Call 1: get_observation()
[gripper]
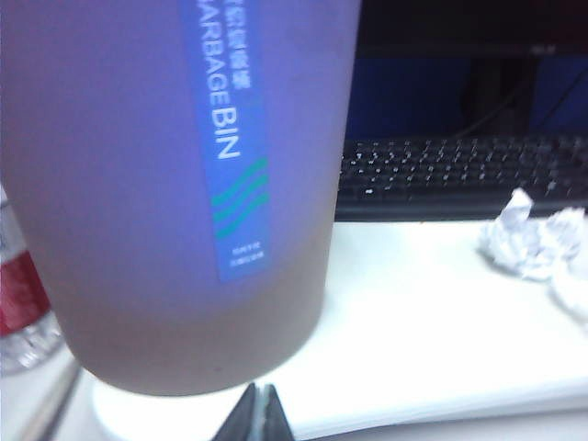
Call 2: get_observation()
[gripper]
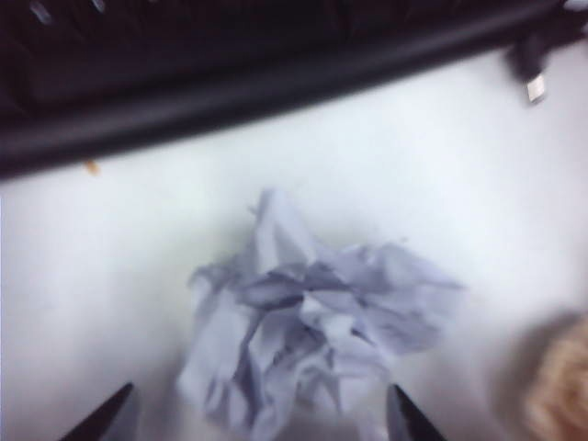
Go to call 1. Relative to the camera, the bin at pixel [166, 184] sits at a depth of 15.5 cm.
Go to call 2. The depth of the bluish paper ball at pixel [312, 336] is 11.6 cm.
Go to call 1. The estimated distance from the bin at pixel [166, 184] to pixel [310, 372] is 14.1 cm.
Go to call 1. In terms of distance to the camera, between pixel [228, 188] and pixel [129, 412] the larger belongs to pixel [129, 412].
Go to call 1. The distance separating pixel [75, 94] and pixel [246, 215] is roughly 7.5 cm.
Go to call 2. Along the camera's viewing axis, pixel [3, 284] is 13.6 cm out.
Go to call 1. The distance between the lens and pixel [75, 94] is 13.6 cm.
